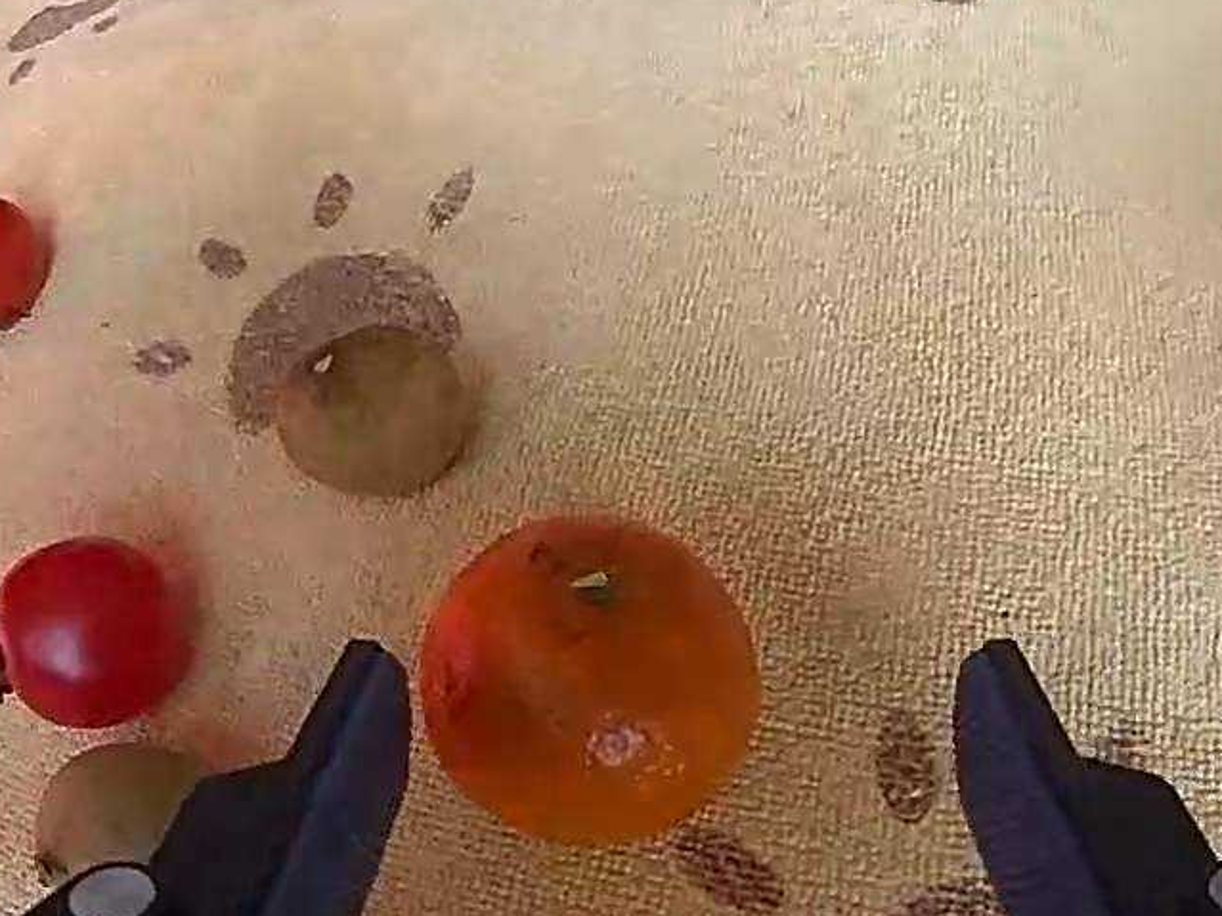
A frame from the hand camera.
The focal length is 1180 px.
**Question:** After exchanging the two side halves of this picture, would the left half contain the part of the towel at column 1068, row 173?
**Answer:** Yes.

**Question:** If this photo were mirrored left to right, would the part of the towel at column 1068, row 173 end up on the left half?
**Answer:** Yes.

